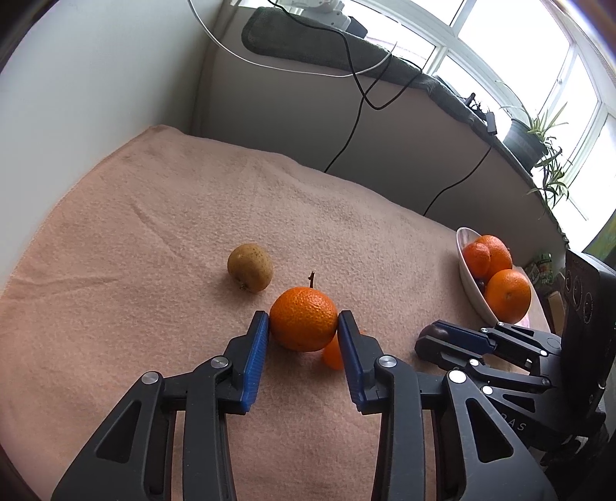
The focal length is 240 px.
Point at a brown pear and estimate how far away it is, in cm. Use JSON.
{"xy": [248, 266], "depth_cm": 13.1}
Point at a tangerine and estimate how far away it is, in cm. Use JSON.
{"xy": [303, 319], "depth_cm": 10.9}
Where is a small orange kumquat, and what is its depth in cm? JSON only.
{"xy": [331, 353], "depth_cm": 12.5}
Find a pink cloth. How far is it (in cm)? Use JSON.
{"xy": [154, 216], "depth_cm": 14.9}
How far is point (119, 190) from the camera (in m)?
0.146
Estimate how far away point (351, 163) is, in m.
0.397
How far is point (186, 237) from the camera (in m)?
0.149
